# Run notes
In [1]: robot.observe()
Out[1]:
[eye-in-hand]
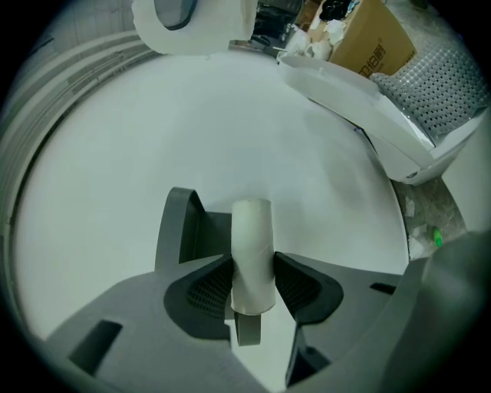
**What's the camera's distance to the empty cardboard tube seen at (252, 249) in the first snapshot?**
approximately 0.103 m

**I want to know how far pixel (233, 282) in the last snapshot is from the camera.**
approximately 0.103 m

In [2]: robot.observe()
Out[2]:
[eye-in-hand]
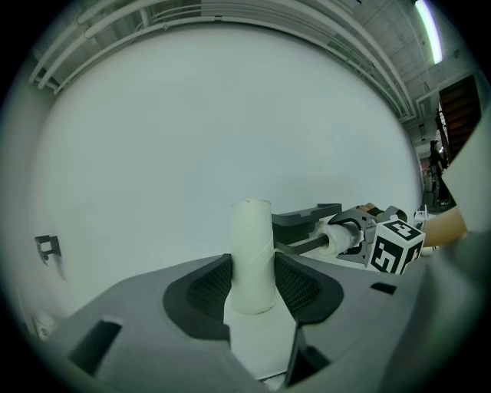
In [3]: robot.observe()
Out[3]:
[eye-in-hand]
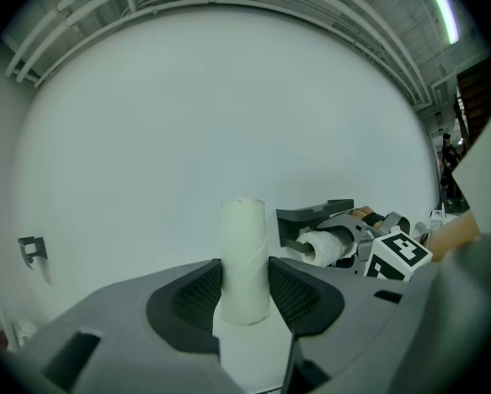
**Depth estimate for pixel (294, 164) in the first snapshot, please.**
approximately 0.247 m

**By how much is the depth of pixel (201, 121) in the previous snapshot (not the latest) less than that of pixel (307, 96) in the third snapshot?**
0.063 m

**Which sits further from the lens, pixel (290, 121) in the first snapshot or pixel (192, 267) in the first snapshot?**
pixel (290, 121) in the first snapshot

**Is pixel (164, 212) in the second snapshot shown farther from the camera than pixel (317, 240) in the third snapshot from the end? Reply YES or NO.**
YES

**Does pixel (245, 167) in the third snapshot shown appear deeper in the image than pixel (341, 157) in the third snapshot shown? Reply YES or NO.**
NO

